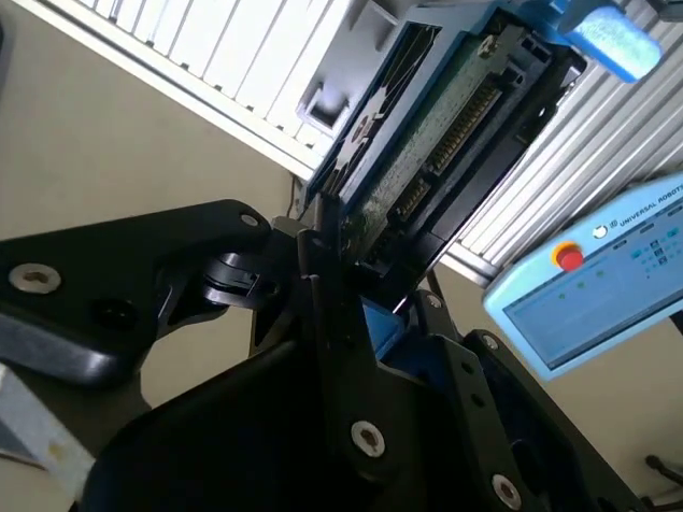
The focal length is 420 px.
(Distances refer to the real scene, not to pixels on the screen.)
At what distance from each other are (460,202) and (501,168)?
1.3 cm

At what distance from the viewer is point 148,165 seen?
4.449 ft

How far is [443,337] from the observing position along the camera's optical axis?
0.330ft

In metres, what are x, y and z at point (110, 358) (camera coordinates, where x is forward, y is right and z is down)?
(0.060, -0.033, 0.015)

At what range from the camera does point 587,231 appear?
0.53 m

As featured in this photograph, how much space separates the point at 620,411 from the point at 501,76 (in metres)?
2.36

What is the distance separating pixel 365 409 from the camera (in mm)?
69

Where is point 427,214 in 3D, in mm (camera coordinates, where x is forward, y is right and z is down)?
(116, 23, -11)

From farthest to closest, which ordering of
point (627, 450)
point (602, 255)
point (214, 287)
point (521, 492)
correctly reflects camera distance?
point (627, 450) → point (602, 255) → point (214, 287) → point (521, 492)

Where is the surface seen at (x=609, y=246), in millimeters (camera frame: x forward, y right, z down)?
(548, 349, -12)

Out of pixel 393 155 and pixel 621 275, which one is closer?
pixel 393 155

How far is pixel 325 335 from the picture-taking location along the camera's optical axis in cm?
8.1

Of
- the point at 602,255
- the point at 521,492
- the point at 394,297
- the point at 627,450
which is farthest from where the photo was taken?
the point at 627,450

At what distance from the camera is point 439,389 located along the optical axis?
0.09 meters

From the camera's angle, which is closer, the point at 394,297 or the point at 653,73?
the point at 394,297

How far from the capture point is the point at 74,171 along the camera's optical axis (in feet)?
4.47

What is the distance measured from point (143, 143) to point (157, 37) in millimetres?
974

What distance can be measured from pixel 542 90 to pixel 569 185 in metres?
0.50

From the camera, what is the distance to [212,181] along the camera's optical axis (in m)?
1.39

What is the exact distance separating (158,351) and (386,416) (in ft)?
6.02

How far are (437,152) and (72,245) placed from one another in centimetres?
8.7

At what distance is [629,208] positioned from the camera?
51.9cm

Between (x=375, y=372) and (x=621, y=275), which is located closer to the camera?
(x=375, y=372)
